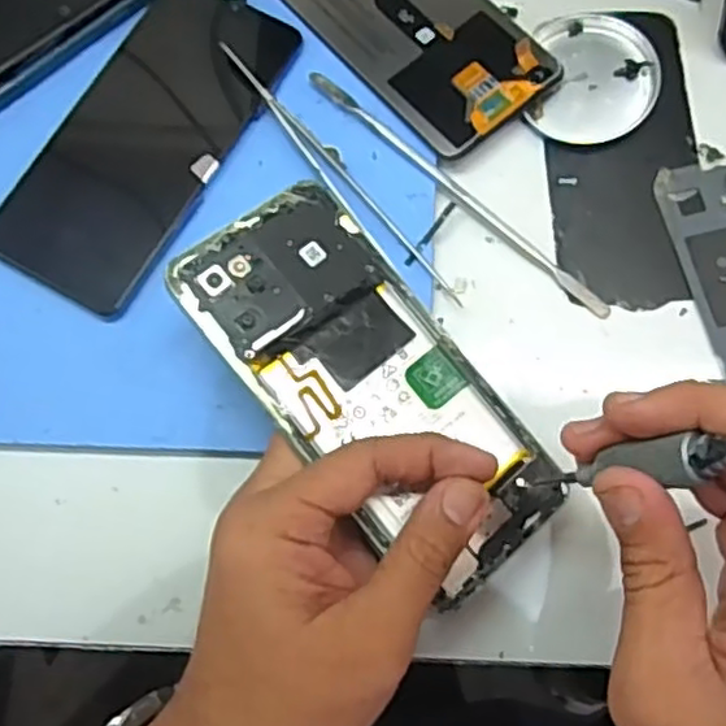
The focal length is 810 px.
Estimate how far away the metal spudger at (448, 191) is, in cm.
35.9
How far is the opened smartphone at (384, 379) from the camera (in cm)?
30.6
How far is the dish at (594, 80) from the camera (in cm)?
37.5
